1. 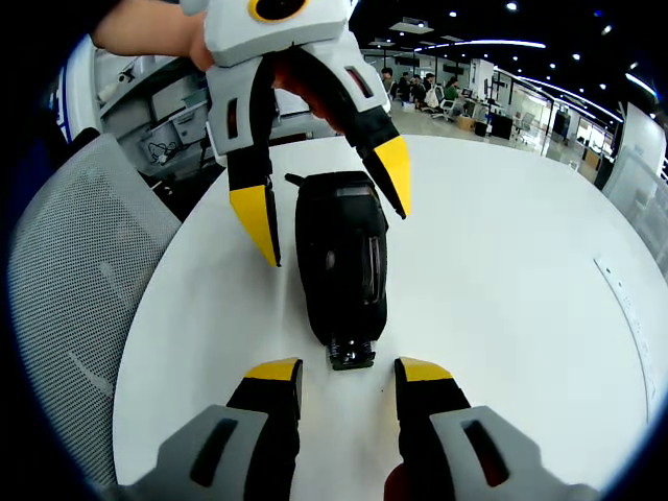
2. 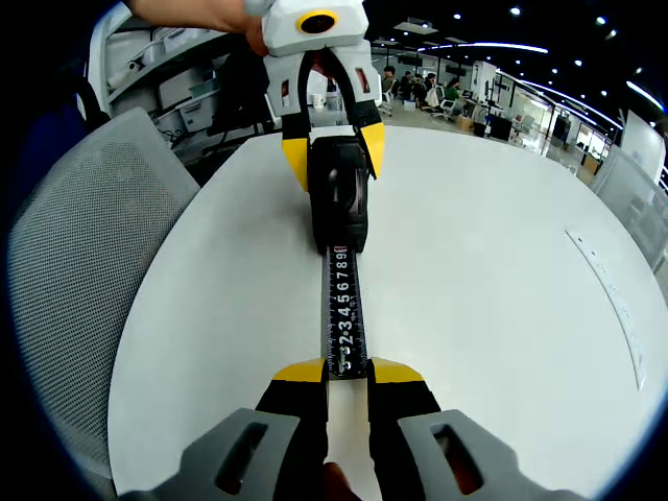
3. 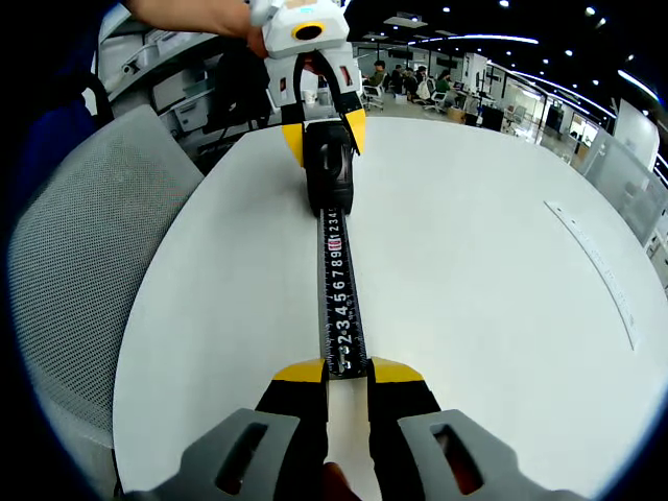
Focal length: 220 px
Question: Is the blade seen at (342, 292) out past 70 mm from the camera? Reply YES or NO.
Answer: YES

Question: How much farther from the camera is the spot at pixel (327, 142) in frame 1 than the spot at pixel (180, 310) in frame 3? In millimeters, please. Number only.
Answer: 282

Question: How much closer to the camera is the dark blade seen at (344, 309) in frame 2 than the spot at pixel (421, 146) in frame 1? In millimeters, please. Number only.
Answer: 260

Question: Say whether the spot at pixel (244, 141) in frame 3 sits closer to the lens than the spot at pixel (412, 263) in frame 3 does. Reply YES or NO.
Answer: NO

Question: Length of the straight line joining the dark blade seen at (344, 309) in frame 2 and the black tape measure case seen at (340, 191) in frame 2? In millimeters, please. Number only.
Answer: 83

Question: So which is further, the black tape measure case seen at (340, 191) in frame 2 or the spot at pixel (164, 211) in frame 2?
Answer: spot at pixel (164, 211) in frame 2

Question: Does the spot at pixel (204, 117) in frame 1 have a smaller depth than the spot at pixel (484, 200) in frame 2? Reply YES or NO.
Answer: NO

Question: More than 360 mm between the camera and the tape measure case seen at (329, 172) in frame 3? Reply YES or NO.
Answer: NO

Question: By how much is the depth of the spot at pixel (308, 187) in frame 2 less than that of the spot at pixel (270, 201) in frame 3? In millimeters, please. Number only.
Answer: 73

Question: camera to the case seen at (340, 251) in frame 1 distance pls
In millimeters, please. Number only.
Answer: 101

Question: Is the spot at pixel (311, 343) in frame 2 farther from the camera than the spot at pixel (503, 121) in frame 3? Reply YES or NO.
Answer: NO

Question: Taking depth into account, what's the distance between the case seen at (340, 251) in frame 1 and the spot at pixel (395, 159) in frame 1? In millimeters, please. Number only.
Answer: 61

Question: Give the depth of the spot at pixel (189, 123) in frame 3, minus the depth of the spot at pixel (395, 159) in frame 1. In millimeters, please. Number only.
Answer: 869

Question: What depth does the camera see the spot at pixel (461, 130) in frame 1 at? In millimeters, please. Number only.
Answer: 3625

